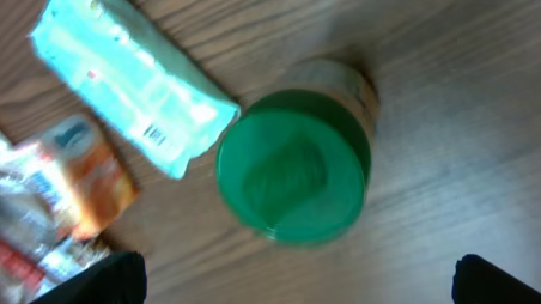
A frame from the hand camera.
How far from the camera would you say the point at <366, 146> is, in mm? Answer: 159mm
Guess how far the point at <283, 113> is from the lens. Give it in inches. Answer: 5.9in
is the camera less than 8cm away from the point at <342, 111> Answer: no
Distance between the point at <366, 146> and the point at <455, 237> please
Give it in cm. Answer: 12.9cm
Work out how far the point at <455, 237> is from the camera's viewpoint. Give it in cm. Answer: 24.4cm
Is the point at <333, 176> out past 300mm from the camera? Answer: no
